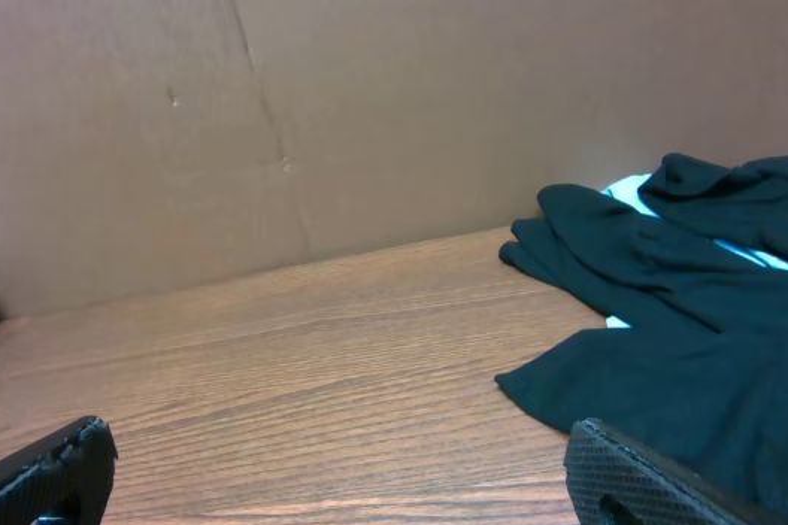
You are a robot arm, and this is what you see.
Right or left: which way to slide the gripper toward the black fabric @ [699, 381]?
1) right
2) left
1) right
Need depth of the black fabric @ [699, 381] from the camera.
1) 16 cm
2) 31 cm
2) 31 cm
